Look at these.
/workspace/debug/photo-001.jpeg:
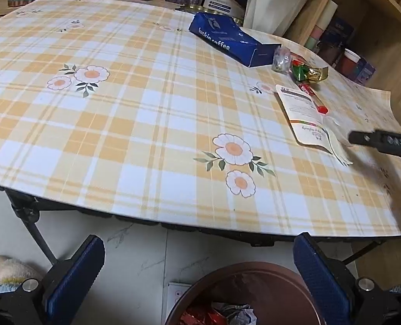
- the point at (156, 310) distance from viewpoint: 51.0 centimeters
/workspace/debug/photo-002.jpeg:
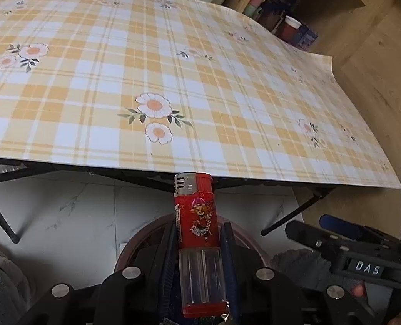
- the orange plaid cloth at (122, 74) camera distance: 24.9 centimeters
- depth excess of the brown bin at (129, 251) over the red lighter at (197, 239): 18.1 centimeters
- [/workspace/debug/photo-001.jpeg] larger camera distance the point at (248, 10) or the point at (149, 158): the point at (248, 10)
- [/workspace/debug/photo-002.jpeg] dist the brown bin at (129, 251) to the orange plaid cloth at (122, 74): 22.6 centimeters
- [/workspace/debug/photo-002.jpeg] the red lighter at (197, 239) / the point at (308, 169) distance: 24.6 centimeters
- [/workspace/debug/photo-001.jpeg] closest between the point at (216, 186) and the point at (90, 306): the point at (216, 186)
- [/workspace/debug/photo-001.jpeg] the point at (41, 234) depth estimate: 53.0 centimeters
